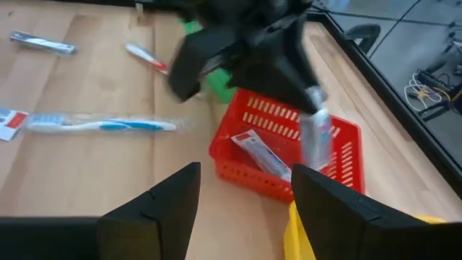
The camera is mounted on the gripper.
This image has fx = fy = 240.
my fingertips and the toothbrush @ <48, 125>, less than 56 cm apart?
yes

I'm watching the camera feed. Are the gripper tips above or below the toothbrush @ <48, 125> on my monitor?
below

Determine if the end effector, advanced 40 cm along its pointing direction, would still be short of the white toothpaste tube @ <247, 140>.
no

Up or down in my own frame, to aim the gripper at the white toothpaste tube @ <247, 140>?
down

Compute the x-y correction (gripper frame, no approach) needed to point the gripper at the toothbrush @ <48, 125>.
21.2 cm to the left, 2.9 cm down

